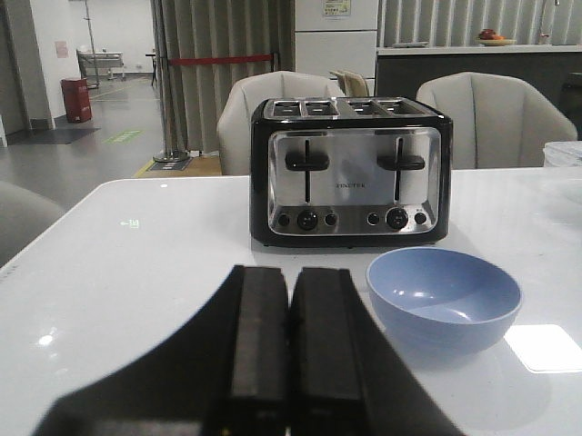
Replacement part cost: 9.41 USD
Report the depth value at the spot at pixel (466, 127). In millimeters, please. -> 1481
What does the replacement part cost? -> The replacement part costs 9.41 USD.
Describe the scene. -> A robot's gripper reaches over a white table in an indoor space. Two main items are on the table, with pale chairs behind it. Further back are a counter, a barrier post and an open floor area.
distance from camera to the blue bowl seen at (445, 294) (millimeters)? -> 460
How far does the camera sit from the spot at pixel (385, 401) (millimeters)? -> 71
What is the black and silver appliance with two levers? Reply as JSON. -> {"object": "toaster"}
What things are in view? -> Toaster, blue bowl, white table, chairs, black gripper, barrier post, counter.
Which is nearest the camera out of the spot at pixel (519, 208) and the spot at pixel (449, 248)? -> spot at pixel (449, 248)
